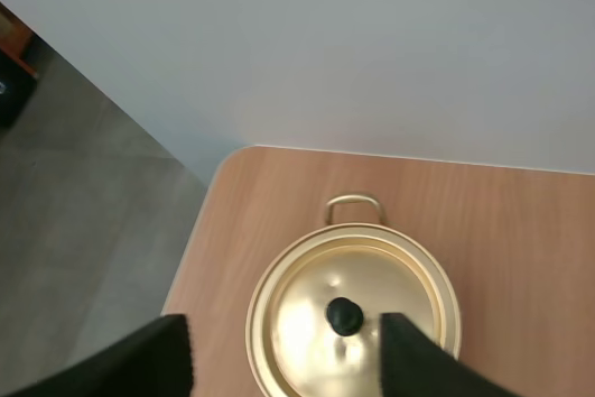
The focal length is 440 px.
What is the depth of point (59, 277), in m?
1.478
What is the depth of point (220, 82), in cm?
43.5
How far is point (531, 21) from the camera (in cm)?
28.3
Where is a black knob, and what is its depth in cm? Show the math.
Pixel: (345, 315)
Edge pixels: (345, 297), (345, 335)
Span in pixels = 335 − 297 = 38 px
Actual span ≈ 2.9 cm
Depth = focal length × actual span / span in pixels = 440 × 2.9 / 38 = 33.6 cm
